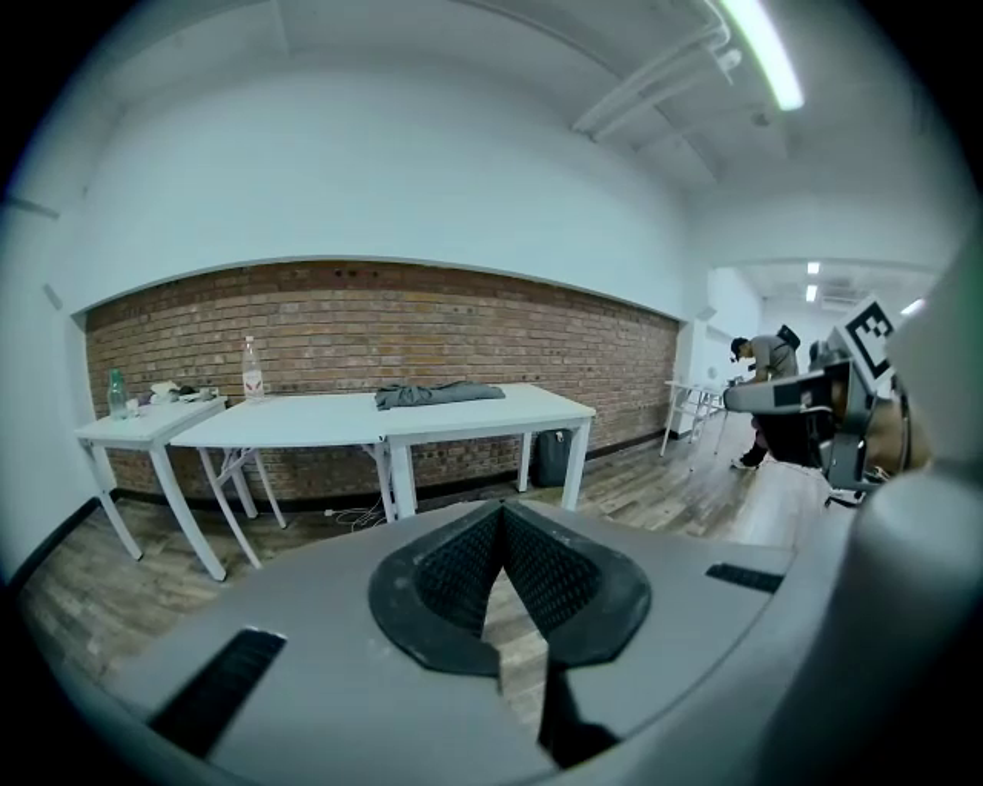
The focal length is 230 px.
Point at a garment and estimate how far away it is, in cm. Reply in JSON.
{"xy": [438, 393], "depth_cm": 92.4}
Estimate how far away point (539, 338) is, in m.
1.535
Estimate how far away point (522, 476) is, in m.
1.510
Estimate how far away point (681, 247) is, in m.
1.885
